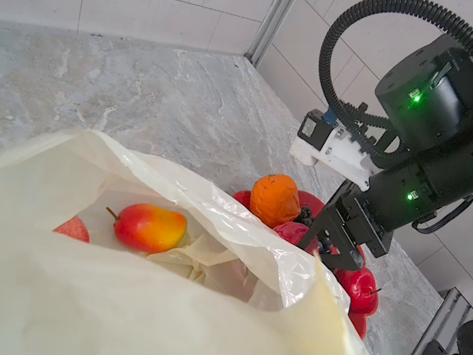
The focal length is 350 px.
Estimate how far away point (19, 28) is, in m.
0.514
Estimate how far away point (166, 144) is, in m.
0.539
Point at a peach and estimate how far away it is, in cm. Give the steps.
Location: (148, 228)
Opposite edges: (117, 219), (182, 238)
Apparent span = √((182 - 117)² + (238 - 219)²) = 68 px
Physical span ≈ 7.4 cm
Depth = focal length × physical span / apparent span = 350 × 7.4 / 68 = 38.1 cm
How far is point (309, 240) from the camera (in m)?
0.405
